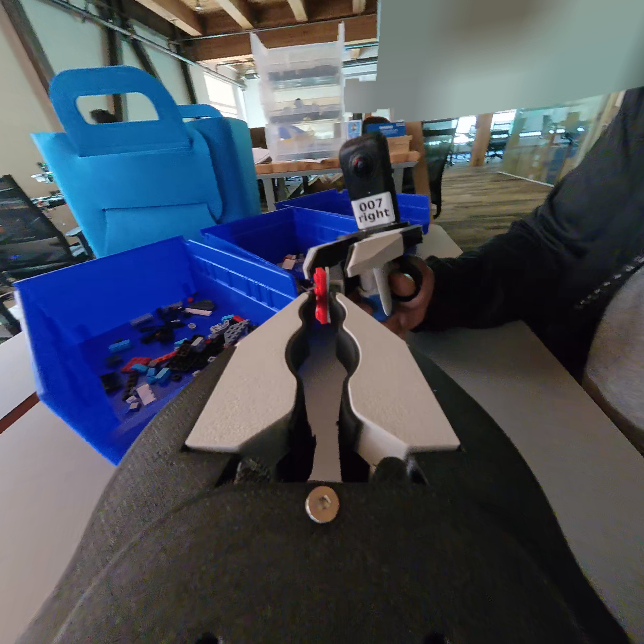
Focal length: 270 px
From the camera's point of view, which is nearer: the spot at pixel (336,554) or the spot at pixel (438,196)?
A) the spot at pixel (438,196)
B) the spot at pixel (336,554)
B
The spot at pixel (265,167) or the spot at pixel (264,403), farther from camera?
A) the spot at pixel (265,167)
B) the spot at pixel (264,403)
A
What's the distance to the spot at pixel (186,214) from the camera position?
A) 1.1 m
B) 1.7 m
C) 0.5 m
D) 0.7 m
C
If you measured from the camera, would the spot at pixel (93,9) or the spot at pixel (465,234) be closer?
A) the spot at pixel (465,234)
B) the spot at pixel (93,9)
A
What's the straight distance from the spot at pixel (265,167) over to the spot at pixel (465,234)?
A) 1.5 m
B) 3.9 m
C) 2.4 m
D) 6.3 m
C
